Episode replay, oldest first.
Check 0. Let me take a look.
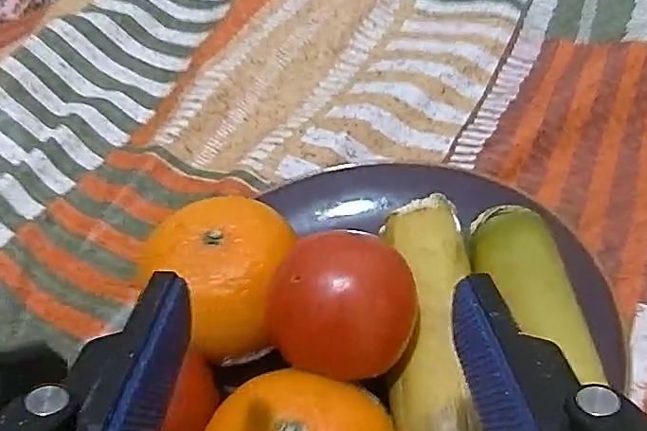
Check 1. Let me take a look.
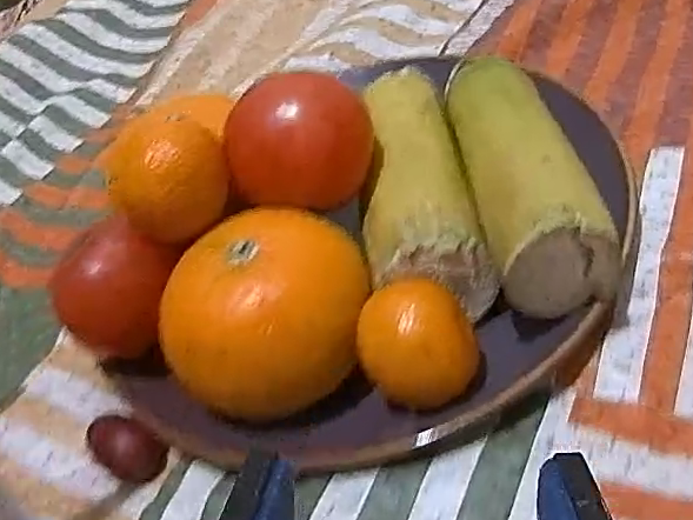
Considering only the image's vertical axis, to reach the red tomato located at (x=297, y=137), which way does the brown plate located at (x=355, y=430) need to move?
up
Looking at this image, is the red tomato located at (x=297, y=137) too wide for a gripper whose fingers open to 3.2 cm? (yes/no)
yes
